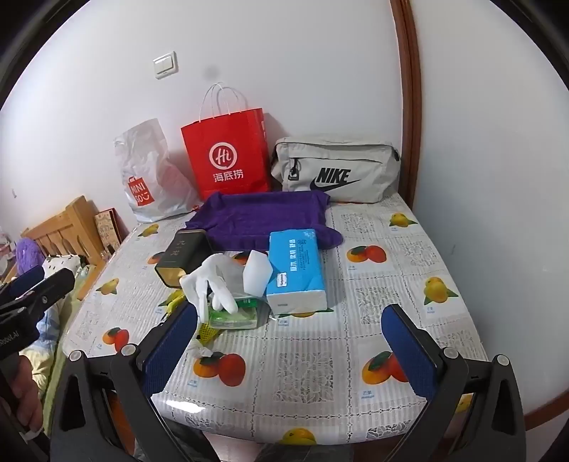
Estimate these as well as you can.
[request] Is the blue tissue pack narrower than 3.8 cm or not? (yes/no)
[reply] No.
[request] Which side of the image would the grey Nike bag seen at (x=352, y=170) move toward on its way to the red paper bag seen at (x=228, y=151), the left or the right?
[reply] Left.
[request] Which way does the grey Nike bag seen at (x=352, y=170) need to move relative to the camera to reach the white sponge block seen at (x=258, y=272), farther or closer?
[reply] Closer.
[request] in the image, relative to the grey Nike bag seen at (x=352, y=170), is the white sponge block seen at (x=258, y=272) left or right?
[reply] Left.
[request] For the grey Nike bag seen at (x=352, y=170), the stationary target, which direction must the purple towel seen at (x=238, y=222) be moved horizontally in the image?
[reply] Right.
